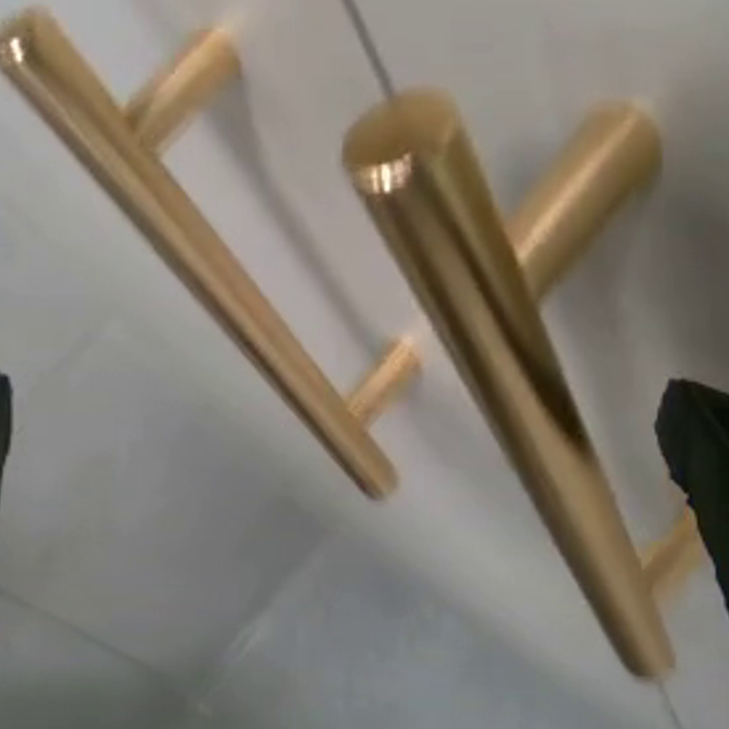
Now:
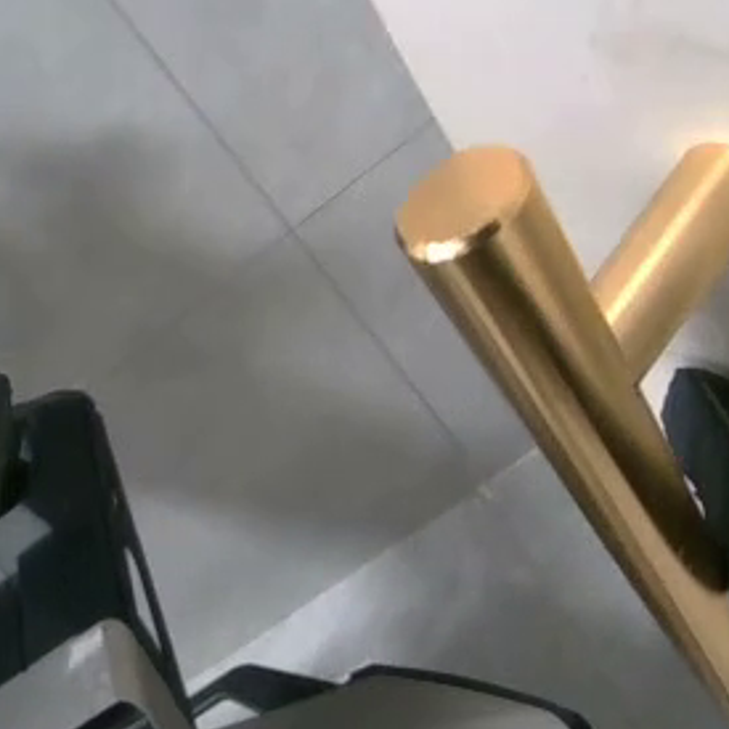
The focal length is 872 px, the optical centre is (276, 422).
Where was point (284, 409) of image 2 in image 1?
out of view
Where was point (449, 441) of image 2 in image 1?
[149, 675]
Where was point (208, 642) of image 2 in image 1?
out of view
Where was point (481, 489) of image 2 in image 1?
[196, 706]
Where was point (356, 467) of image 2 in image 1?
out of view
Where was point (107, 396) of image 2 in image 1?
out of view
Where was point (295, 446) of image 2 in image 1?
out of view
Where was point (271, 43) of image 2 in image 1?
out of view
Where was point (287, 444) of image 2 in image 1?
out of view
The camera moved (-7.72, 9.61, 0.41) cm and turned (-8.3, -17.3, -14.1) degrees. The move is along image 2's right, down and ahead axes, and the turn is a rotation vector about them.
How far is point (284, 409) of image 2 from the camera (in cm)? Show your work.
Match in image 1: out of view, so can't triangulate
Estimated depth ≈ 78.7 cm
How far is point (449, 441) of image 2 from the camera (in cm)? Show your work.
Match in image 1: (149, 675)
Lens distortion: small
Without the rotation = (149, 675) rotated by (8.3, 17.3, 14.1) degrees = (371, 537)
Disparity in y = 537 - 441 = 96 px
Pixels from centre = 537 - 422 = 115 px
Depth = (focal length * move down - pixels from centre * move ahead) / disparity = (872 * 9.61 - 115 * 0.41) / 96 = (8379.92 - 47.15) / 96 = 8332.77 / 96 = 86.8 cm
